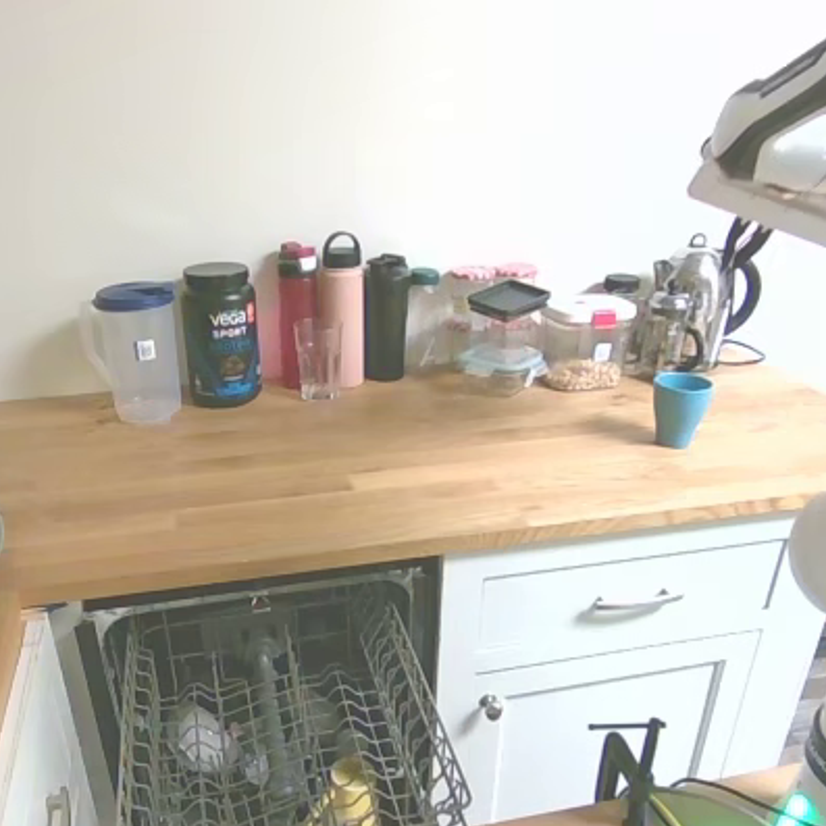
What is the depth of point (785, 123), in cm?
78.2
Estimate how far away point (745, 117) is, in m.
0.838
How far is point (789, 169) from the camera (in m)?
0.860
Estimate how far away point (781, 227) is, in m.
1.047
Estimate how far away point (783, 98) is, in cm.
77.8
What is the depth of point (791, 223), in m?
1.036
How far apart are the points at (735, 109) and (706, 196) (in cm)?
21.9
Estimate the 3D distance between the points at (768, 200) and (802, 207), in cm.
3.9
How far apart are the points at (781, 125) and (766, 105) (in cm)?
3.3
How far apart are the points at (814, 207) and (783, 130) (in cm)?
26.7
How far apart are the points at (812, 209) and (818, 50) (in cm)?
32.4
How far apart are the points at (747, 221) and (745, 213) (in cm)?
1.9
